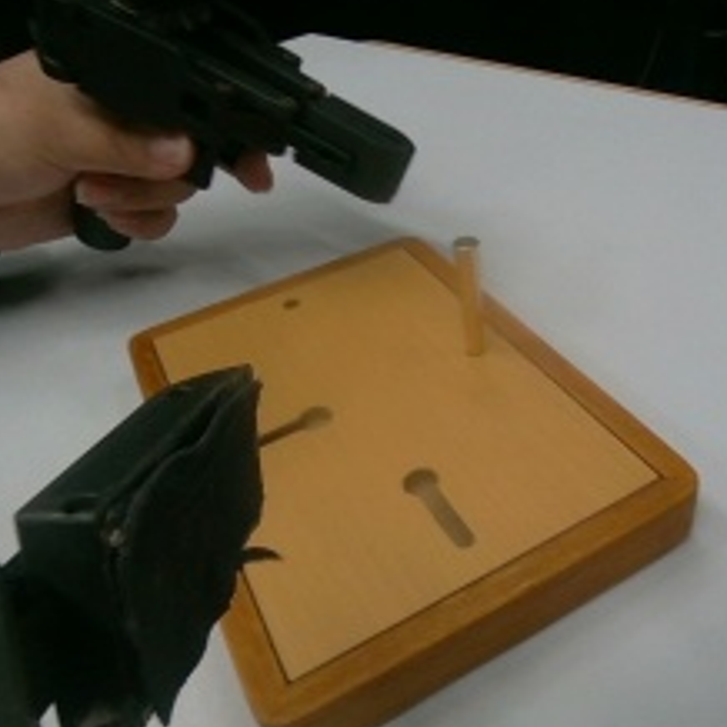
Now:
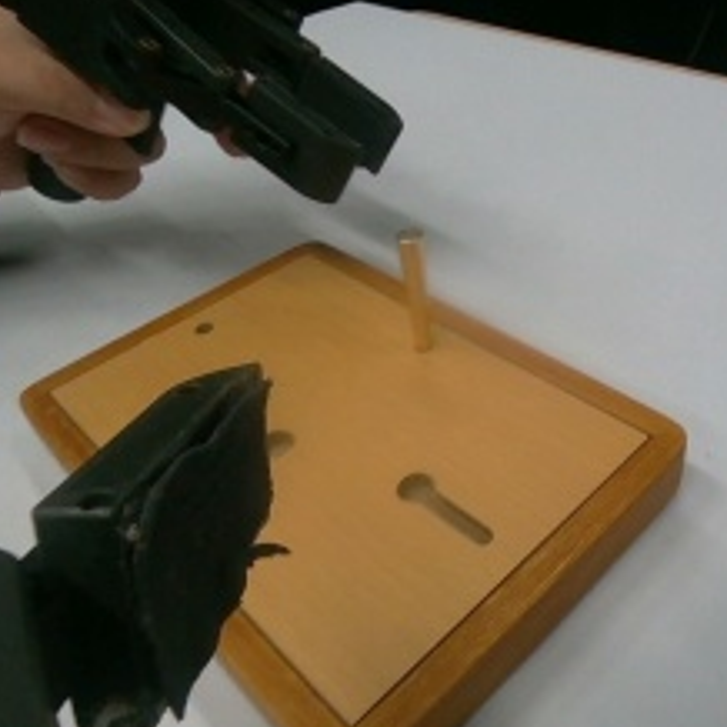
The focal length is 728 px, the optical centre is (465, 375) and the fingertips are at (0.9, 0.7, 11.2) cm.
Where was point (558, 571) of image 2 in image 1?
[523, 588]
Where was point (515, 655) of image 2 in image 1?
[484, 651]
